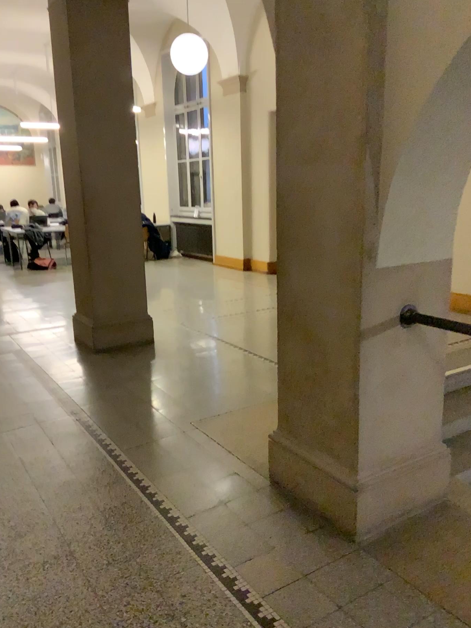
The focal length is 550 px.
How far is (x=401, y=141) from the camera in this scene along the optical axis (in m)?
1.95

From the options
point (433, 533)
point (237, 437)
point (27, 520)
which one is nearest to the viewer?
point (433, 533)

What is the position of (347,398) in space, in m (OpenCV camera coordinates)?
(0.47, 0.36, 2.32)

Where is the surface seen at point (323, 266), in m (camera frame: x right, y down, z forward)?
(0.37, -0.20, 2.28)

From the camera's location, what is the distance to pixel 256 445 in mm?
3209

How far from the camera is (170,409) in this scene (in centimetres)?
373

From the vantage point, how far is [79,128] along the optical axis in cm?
475

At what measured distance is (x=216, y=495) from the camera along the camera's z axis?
2.70 m

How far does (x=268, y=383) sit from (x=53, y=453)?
5.63 ft

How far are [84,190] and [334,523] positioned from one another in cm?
361

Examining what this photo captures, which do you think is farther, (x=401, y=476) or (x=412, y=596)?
(x=401, y=476)

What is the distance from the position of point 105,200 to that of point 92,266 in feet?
1.95

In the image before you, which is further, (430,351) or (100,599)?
(430,351)

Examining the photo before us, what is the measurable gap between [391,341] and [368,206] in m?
0.58

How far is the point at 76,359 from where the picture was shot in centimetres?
494

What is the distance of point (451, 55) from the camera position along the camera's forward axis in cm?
178

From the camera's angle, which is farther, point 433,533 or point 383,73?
point 433,533

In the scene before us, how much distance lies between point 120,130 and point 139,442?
2.91 metres

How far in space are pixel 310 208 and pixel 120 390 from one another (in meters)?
2.39

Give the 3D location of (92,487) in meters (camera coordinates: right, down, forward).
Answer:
(-0.72, 0.87, 2.78)

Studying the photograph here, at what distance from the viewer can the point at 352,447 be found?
233cm

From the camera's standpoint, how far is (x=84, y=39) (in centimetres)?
462

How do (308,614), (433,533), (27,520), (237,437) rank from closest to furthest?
(308,614) → (433,533) → (27,520) → (237,437)
